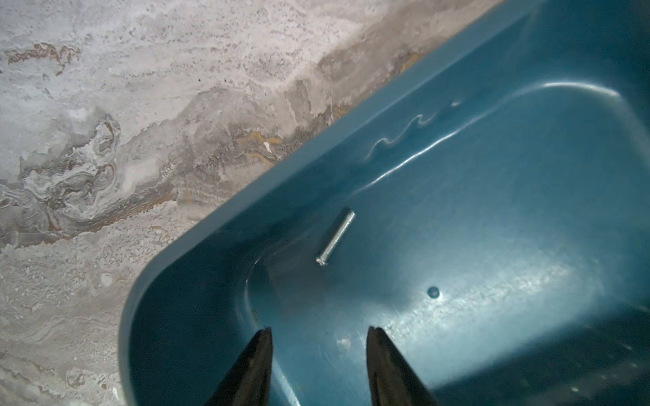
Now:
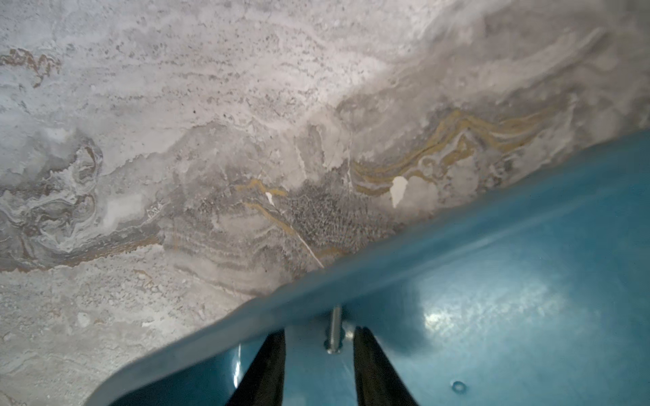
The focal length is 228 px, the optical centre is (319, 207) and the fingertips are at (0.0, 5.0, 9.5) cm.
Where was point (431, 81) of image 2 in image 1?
[393, 33]
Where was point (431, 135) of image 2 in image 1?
[396, 76]
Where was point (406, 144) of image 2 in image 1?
[377, 87]
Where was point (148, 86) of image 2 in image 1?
[158, 63]
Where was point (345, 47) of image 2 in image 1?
[322, 12]
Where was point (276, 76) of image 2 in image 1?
[267, 42]
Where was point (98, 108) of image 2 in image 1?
[115, 87]
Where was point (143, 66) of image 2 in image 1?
[153, 46]
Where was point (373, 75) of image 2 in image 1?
[346, 33]
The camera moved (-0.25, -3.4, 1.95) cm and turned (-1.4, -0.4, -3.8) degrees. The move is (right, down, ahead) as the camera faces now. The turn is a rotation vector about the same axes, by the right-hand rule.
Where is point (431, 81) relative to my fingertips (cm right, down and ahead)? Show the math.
In image 1: (393, 33)
Lens distortion: small, but non-square pixels can throw off triangulation
Depth ≈ 9.3 cm
Right of the camera ≈ 4.6 cm
Down from the camera ≈ -4.8 cm
Offset = (right, down, depth) - fingertips = (4.6, -4.8, 9.3) - (0.0, 5.0, 9.5) = (4.6, -9.8, -0.2) cm
Between the fingers? no
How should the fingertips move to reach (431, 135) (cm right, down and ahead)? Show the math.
In image 1: (396, 76)
Lens distortion: small, but non-square pixels can throw off triangulation
Depth ≈ 9.5 cm
Right of the camera ≈ 4.7 cm
Down from the camera ≈ -2.8 cm
Offset = (right, down, depth) - fingertips = (4.7, -2.8, 9.5) - (0.0, 5.0, 9.5) = (4.7, -7.8, 0.0) cm
Between the fingers? no
